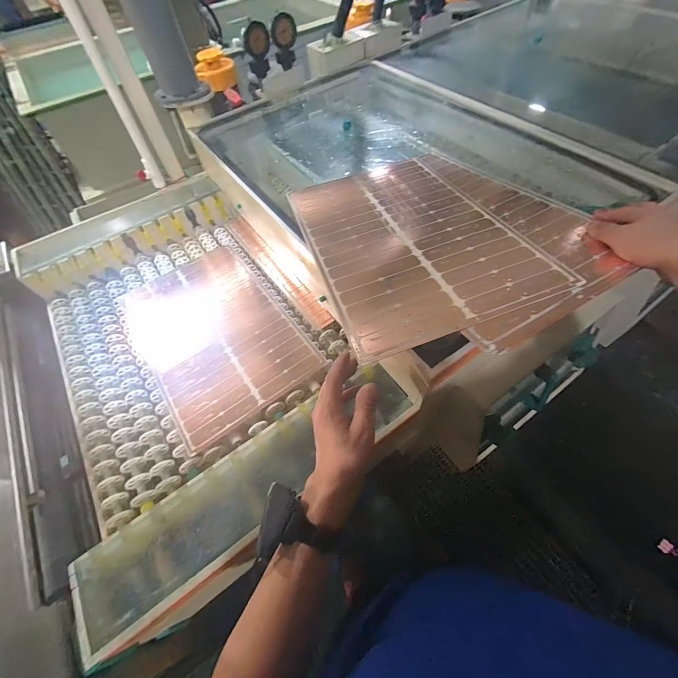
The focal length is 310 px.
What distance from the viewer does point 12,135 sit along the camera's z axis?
150.5 cm

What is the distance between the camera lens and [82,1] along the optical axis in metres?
0.63

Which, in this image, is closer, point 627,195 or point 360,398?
point 360,398

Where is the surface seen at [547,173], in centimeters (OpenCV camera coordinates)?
(45.9, -36.3, 68.8)

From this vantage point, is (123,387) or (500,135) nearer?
(123,387)

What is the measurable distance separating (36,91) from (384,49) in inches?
69.00

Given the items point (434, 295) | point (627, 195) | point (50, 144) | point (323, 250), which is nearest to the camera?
point (434, 295)

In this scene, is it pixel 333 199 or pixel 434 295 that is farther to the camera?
pixel 333 199

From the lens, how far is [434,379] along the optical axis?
1.449 feet

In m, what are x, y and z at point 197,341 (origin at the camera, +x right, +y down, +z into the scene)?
(-0.325, 0.005, 0.718)

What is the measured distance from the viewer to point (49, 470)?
1.904ft

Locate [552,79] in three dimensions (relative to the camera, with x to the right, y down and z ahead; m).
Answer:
(0.763, -0.927, 1.118)

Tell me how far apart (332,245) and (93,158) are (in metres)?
2.04

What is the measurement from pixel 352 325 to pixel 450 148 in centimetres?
77.1

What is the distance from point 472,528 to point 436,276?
2.326 ft

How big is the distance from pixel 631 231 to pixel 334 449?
18.59 inches

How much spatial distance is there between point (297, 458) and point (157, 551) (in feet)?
0.80

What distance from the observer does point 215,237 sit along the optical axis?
894 mm

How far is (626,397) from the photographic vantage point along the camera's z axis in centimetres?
125.5

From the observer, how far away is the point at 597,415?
133.5 centimetres

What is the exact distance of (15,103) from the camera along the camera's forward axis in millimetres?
1417

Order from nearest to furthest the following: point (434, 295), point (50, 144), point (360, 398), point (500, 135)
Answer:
1. point (360, 398)
2. point (434, 295)
3. point (500, 135)
4. point (50, 144)

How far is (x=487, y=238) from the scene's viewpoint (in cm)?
49.2
